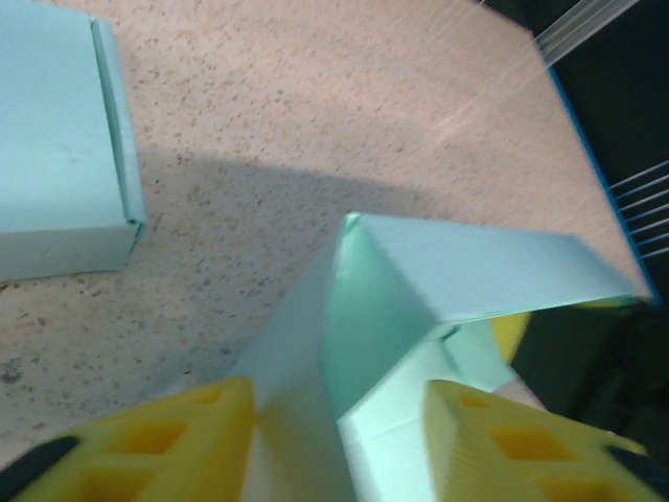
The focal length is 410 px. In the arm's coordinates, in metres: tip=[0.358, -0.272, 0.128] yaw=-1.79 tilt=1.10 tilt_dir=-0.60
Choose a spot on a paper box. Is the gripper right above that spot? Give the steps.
Paper box: at (418, 302)
Spot straight below the gripper: (339, 400)
Gap right in the image ≈ 0.007 m
Gap up in the image ≈ 0.019 m
Image right, in the arm's axes = (cos(yaw), sin(yaw)) = (cos(-1.79), sin(-1.79)) = (-0.217, -0.976)
Image up, in the arm's axes = (-sin(yaw), cos(yaw)) = (0.976, -0.217)
Move = gap right · image right + gap up · image up = 0.007 · (-0.217, -0.976) + 0.019 · (0.976, -0.217) = (0.017, -0.011) m
Target = tip + move = (0.358, -0.272) + (0.017, -0.011) = (0.375, -0.283) m
Length of the move = √(0.017² + (-0.011)²) = 0.02025 m
Lined up (within 0.02 m)? 0.02025 ≥ 0.02, so no
